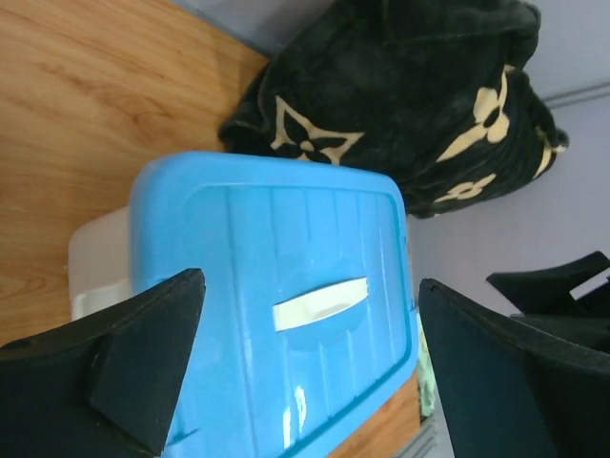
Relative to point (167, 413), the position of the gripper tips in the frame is higher.
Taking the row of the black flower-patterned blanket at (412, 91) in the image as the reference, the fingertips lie below it.
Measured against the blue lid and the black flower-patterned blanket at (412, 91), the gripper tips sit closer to the blue lid.
